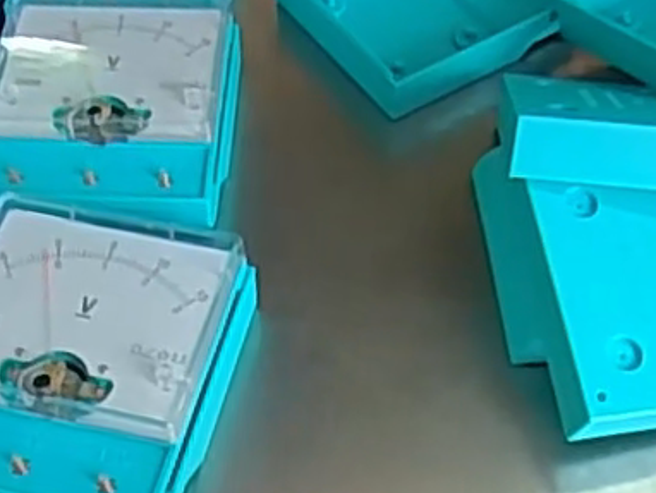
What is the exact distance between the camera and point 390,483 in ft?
1.194

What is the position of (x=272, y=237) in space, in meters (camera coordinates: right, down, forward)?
(-0.023, -0.003, 0.432)

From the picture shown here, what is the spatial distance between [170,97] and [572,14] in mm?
184

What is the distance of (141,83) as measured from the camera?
441 millimetres

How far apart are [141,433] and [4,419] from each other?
47mm

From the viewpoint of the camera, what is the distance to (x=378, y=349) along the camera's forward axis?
39.4 centimetres

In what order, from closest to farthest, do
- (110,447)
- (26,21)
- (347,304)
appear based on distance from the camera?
(110,447), (347,304), (26,21)

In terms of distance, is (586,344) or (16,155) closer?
(586,344)

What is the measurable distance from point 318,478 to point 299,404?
2.9cm

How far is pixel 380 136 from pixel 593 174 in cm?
12.9

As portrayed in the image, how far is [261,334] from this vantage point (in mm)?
401

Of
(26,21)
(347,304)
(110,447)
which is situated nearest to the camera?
(110,447)

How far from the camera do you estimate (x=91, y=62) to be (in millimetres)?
448

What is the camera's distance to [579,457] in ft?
1.213

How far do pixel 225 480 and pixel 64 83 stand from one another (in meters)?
0.184

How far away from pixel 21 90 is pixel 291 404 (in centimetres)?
17.7

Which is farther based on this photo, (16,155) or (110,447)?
(16,155)

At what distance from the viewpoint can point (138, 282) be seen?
1.237 feet

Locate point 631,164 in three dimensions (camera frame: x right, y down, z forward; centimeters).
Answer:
(10.8, -2.9, 37.8)

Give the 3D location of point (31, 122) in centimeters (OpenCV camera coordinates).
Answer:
(-12.2, -5.1, 42.8)

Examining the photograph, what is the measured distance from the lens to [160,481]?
334 millimetres

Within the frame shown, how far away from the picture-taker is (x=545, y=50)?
513mm

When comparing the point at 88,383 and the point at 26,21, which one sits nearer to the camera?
the point at 88,383
